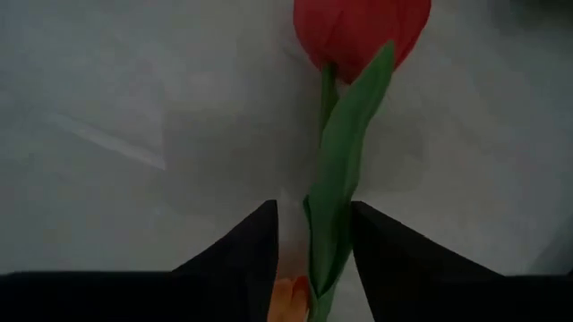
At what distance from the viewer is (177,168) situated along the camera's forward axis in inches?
4.65

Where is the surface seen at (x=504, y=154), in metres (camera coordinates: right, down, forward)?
(0.087, -0.003, 0.117)

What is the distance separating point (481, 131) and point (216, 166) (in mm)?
106

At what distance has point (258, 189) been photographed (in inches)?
4.75

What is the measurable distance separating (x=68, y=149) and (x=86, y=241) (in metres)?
0.04

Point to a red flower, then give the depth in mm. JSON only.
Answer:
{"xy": [360, 26], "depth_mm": 82}

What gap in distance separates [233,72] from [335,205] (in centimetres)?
6.1

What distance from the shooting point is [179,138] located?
11.5 centimetres

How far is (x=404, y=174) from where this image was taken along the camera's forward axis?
119 millimetres

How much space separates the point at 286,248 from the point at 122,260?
74 millimetres

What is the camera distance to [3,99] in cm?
11.1

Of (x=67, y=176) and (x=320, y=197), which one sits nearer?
(x=320, y=197)

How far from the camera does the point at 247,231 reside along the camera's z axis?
7.8cm

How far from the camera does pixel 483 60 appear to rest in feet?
0.35

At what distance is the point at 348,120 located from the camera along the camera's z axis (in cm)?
8.7

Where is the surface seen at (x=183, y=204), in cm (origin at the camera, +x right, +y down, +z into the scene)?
(-4.5, 1.8, 12.2)

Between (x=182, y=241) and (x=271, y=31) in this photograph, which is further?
(x=182, y=241)
